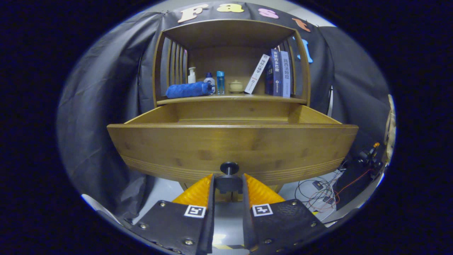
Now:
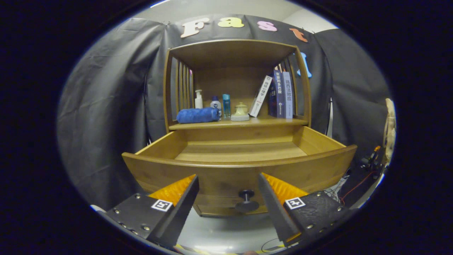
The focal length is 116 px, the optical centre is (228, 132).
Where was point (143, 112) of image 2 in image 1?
[136, 93]
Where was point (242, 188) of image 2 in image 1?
[225, 159]
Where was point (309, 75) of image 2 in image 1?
[310, 60]
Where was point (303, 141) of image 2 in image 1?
[299, 120]
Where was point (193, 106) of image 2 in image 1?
[185, 83]
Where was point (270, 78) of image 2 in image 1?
[267, 57]
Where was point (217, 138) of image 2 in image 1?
[208, 114]
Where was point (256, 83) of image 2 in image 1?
[253, 62]
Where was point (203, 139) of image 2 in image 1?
[193, 116]
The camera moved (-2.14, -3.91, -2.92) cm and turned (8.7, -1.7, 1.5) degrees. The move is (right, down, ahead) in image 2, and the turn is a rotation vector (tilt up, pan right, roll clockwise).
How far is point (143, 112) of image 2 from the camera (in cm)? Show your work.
Match in image 1: (136, 93)
Lens distortion: too large to triangulate
Depth by eye ~ 62.9 cm
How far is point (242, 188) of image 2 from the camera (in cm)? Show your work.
Match in image 1: (225, 159)
Lens distortion: too large to triangulate
Depth by eye ~ 15.3 cm
